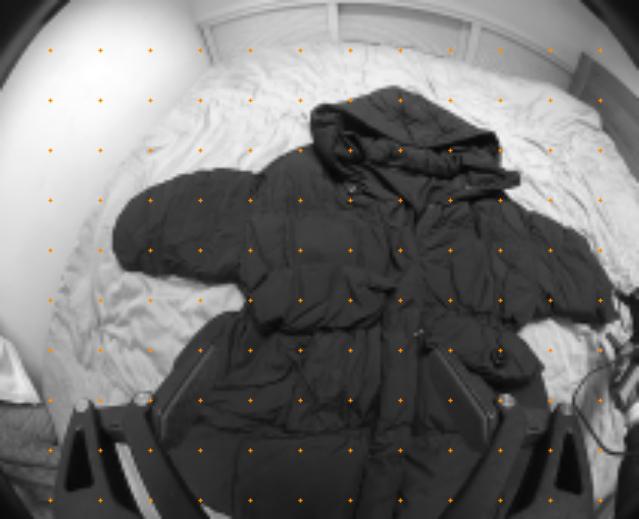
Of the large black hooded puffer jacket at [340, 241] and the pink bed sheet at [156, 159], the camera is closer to the large black hooded puffer jacket.
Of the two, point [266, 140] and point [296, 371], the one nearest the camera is point [296, 371].
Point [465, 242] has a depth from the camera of 36.3 cm.
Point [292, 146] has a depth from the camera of 52.8 cm.
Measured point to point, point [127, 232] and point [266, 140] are 37.6 cm apart.
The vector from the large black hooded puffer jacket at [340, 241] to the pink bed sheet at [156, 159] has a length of 58.3 cm.
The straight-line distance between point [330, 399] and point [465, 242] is 31.5 cm.
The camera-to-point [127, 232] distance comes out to 38.3 cm.
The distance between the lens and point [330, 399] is 27.4 cm.
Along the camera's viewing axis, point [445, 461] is 19.4 cm out.
